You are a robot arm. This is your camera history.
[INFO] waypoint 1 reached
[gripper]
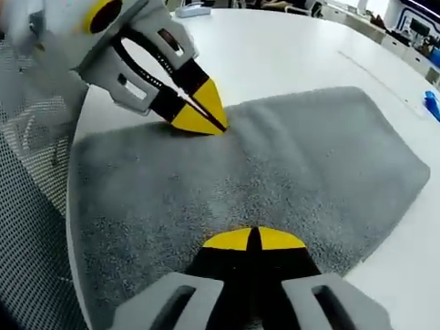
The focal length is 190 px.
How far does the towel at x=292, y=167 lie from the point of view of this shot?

15.7 cm.

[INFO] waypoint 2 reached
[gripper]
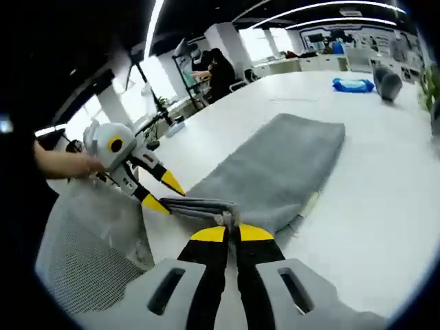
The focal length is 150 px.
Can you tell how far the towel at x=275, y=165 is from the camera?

22.5 cm.

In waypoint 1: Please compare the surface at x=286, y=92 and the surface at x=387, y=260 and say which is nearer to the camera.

The surface at x=387, y=260.

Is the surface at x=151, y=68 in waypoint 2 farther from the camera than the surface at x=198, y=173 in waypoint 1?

Yes.

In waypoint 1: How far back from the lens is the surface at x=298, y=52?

31.9 cm.

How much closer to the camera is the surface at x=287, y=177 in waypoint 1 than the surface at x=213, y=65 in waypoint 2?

171.8 cm.

